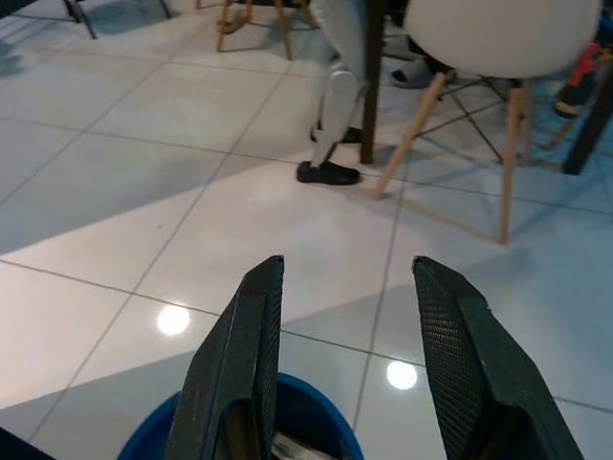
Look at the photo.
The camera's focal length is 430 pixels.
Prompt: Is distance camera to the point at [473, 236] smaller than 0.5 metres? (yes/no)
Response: No.

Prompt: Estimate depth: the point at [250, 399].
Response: 6.8 centimetres.

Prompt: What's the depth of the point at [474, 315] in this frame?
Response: 7.8 centimetres.

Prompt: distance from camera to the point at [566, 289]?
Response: 90.9 centimetres.

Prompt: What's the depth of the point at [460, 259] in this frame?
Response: 97.8 centimetres.

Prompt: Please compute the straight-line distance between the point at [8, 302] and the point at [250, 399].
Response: 113.1 centimetres.

